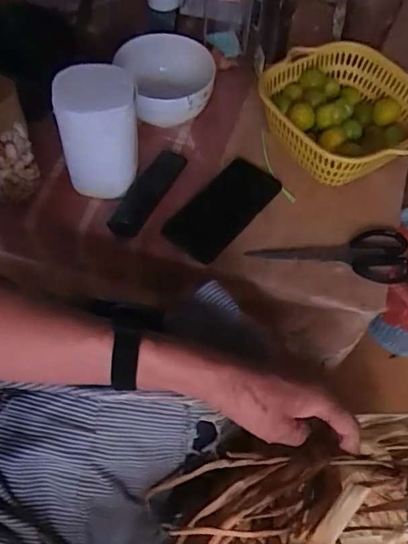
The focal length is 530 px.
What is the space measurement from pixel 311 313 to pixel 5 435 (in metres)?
0.363

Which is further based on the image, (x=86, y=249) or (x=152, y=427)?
(x=86, y=249)

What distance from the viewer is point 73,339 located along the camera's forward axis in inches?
16.64

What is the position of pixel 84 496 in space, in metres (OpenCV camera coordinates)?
(-0.111, 0.208, 0.469)

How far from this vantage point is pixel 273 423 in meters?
0.429

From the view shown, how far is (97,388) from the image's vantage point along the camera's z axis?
1.537 ft

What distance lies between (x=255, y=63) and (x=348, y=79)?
0.143 m

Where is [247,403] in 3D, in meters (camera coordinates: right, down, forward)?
(0.036, 0.109, 0.431)

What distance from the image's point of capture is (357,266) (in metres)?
0.637

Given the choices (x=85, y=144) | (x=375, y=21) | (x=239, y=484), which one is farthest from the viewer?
(x=375, y=21)

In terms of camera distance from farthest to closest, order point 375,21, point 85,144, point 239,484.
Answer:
point 375,21 > point 85,144 > point 239,484

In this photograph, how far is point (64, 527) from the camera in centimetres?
46.8

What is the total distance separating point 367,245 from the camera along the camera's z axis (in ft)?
2.137

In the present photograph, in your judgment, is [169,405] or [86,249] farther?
[86,249]

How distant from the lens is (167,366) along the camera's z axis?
1.412 ft

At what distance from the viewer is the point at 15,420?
47.0cm

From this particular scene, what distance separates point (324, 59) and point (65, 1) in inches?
14.20

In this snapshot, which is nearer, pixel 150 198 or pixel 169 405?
pixel 169 405

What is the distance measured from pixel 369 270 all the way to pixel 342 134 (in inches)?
7.14

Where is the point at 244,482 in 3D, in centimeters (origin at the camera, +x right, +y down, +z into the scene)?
(3.5, 18.1, 44.1)

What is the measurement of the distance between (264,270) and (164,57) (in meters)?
0.347

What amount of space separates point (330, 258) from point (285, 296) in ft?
0.242

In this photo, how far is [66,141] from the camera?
63.3 centimetres
